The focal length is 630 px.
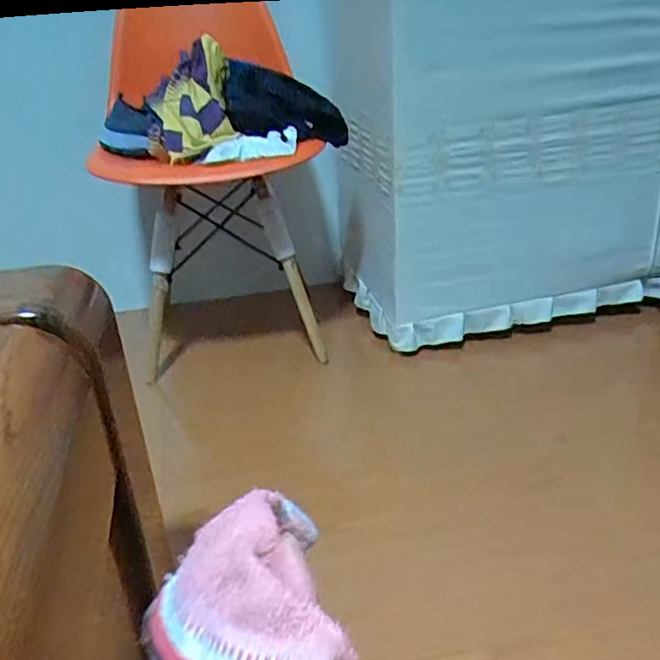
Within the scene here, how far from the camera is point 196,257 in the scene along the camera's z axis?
1.471 meters

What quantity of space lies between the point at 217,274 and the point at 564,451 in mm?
867

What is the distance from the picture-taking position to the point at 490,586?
77.5 centimetres

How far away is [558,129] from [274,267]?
62.9 cm

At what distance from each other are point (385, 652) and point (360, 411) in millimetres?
464

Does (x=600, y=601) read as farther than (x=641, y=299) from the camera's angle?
No

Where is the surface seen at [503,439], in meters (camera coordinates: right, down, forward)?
(0.282, 0.179, 1.024)

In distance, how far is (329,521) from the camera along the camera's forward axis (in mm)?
911

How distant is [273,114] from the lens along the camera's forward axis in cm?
131.6

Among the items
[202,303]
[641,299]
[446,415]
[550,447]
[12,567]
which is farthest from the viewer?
[202,303]

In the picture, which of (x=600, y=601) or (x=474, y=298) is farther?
(x=474, y=298)

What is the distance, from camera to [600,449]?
100.6 cm

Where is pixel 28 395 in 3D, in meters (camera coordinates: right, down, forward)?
(-0.192, 0.042, 0.401)

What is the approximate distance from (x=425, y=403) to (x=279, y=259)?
450 millimetres

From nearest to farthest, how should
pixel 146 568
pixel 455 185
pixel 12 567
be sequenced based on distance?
1. pixel 12 567
2. pixel 146 568
3. pixel 455 185

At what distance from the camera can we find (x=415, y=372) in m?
1.244

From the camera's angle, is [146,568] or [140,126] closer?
[146,568]

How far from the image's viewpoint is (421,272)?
1.423m

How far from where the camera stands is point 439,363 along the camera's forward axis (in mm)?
1276

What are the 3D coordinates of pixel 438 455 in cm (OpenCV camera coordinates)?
(17.5, 20.3, 101.8)

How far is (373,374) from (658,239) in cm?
69.4

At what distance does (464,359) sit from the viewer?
4.251 feet

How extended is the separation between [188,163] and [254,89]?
0.924 feet
